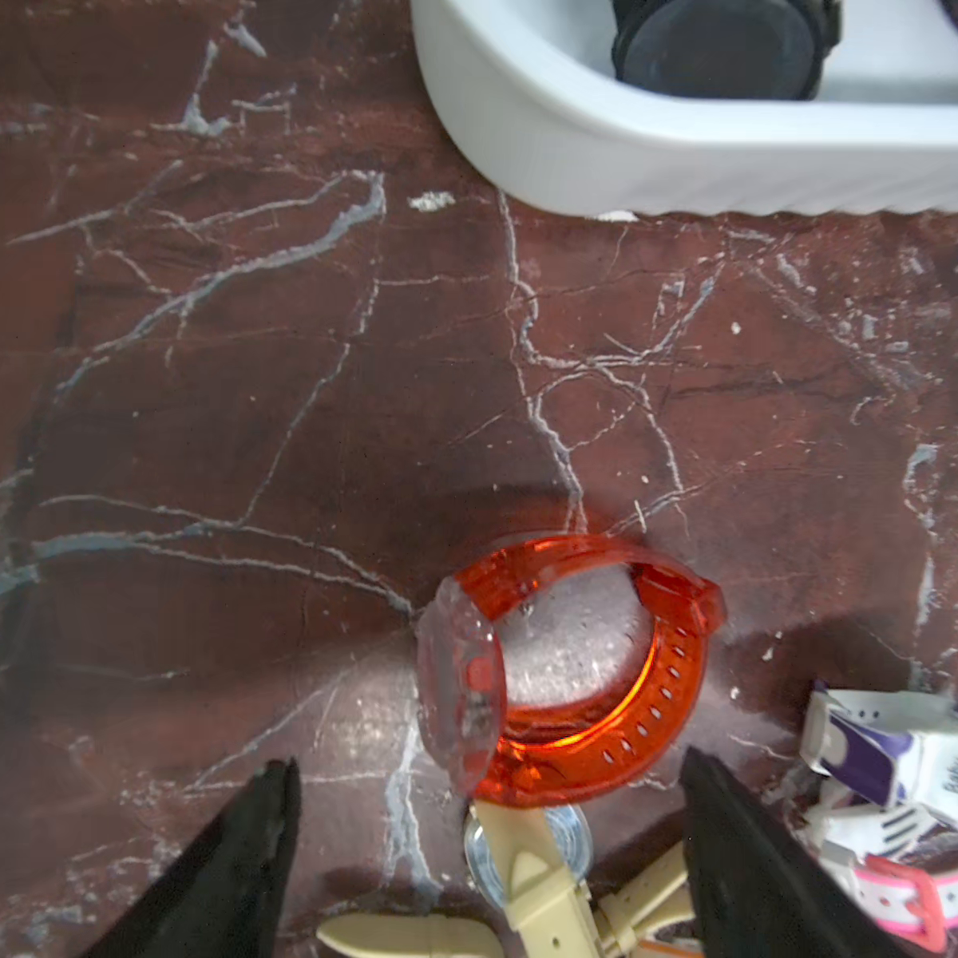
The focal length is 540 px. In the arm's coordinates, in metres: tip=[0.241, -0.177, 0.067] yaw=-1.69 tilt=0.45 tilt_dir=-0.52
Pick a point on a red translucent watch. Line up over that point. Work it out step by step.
Red translucent watch: at (551, 753)
Spot straight below the gripper: (470, 718)
Offset right in the image ≈ 0.027 m
Offset up in the image ≈ -0.024 m
Image right, in the arm's axes = (cos(yaw), sin(yaw)) = (cos(-1.69), sin(-1.69)) = (-0.119, -0.993)
Image up, in the arm's axes = (-sin(yaw), cos(yaw)) = (0.993, -0.119)
Move = offset right × image right + offset up × image up = 0.027 × (-0.119, -0.993) + (-0.024) × (0.993, -0.119) = (-0.027, -0.024) m
New position = tip + move = (0.241, -0.177) + (-0.027, -0.024) = (0.214, -0.201) m
Length of the move = √((-0.027)² + (-0.024)²) = 0.036 m
Lined up before the move (within 0.02 m)? 0.036 ≥ 0.02, so no
